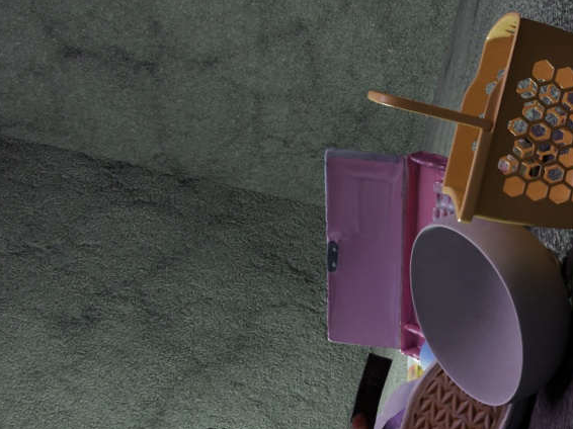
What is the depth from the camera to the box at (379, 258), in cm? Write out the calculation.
Opposite edges: (385, 155), (380, 348)
True size parallel to the image plane ≈ 20.3 cm
Size in pixels = √((385 - 380)² + (348 - 155)²) = 193 px
Focal length ≈ 930 px
Distance from the camera = focal length × true size / size in pixels = 930 × 20.3 / 193 = 97.8 cm
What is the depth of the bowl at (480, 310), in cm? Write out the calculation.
Opposite edges: (490, 220), (490, 405)
True size parallel to the image plane ≈ 12.8 cm
Size in pixels = 405 - 220 = 185 px
Distance from the camera = focal length × true size / size in pixels = 930 × 12.8 / 185 = 64.3 cm
